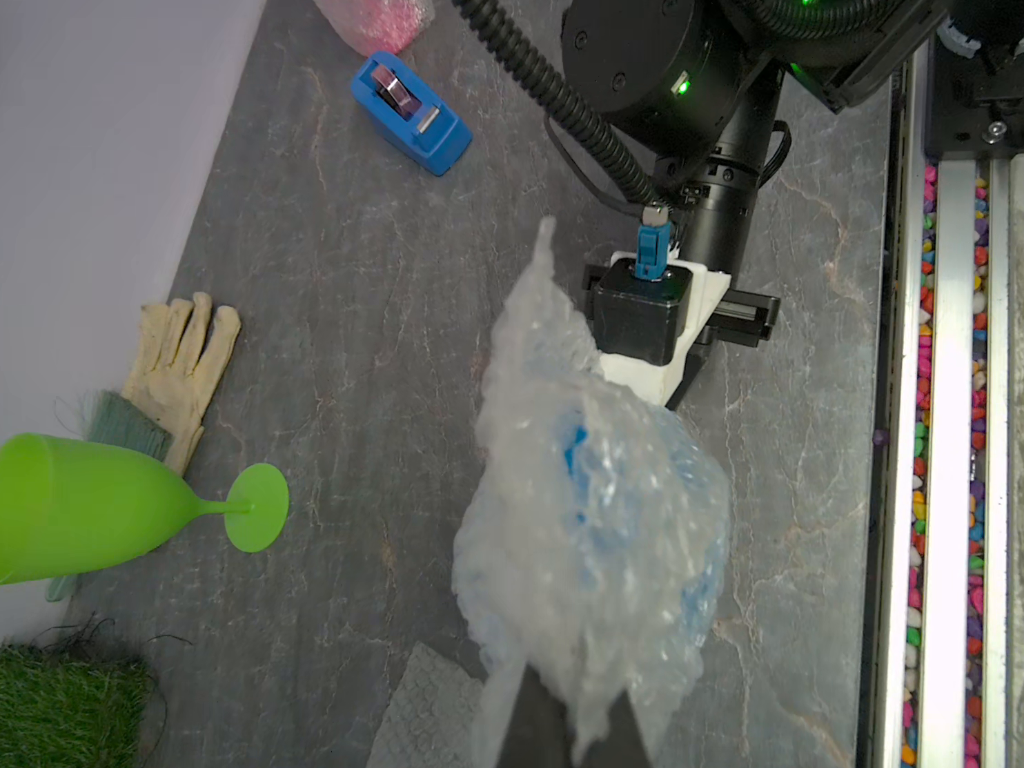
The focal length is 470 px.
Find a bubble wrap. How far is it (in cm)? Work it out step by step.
Location: (378, 10)
Edge pixels: (324, 15), (433, 15)
Size in pixels = 433 - 324 = 109 px
Real size ≈ 10.8 cm
Depth = focal length * real size / size in pixels = 470 * 10.8 / 109 = 46.6 cm
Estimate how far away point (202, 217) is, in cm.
53.9
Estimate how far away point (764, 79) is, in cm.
19.4
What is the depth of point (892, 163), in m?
0.33
